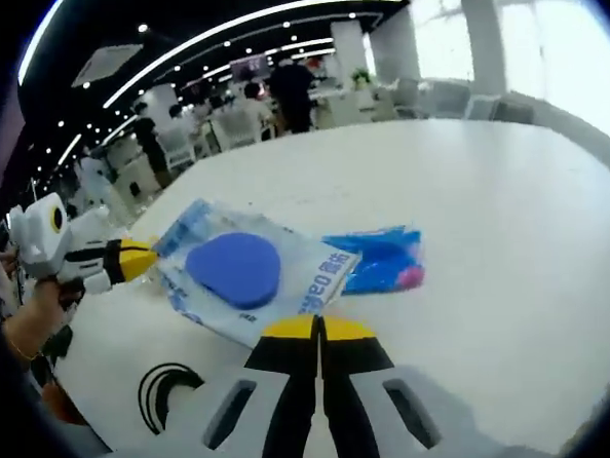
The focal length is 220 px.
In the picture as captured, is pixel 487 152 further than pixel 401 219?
Yes

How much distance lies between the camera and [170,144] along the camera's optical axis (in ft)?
7.563

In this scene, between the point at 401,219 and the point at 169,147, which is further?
the point at 169,147

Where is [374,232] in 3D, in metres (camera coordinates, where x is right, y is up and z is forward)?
(0.108, -0.006, 0.328)

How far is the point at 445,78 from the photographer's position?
7.536ft

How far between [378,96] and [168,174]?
3247mm

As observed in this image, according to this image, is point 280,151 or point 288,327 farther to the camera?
point 280,151

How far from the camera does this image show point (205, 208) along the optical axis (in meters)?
0.249

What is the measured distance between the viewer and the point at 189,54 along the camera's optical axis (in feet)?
10.771

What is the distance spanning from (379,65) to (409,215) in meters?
6.103

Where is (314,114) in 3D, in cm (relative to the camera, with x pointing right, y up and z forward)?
(11.6, 154.3, 264.8)

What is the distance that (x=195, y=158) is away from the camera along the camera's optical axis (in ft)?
8.100

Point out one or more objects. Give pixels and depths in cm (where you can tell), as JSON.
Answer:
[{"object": "blue wrapper", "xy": [380, 261], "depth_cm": 26.5}, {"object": "black cable coil", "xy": [167, 391]}]

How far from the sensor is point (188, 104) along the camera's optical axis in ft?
8.759

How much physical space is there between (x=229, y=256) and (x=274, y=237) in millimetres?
47

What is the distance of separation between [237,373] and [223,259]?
0.475ft

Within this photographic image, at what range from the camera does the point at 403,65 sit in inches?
132.89

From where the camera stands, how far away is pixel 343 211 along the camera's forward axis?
15.45 inches
